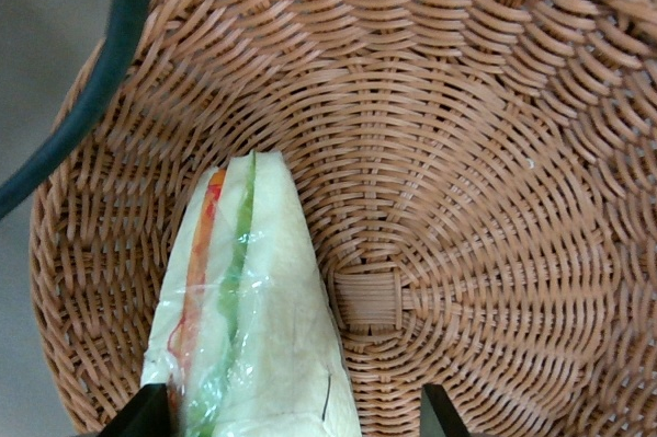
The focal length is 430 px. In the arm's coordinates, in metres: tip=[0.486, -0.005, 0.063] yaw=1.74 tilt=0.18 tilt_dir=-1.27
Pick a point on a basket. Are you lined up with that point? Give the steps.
Basket: at (471, 205)
Going straight down, the gripper lands at: (299, 390)
Gap right in the picture ≈ 0.067 m
Gap up in the picture ≈ 0.068 m
Picture right, in the arm's axes = (cos(yaw), sin(yaw)) = (cos(1.74), sin(1.74)) = (-0.168, 0.986)
Picture up, in the arm's axes = (-sin(yaw), cos(yaw)) = (-0.986, -0.168)
Move = gap right × picture right + gap up × picture up = 0.067 × (-0.168, 0.986) + 0.068 × (-0.986, -0.168) = (-0.078, 0.055) m
Target = tip + move = (0.486, -0.005) + (-0.078, 0.055) = (0.408, 0.050) m
Distance to move = √((-0.078)² + 0.055²) = 0.095 m
Lined up (within 0.02 m)? 0.095 ≥ 0.02, so no
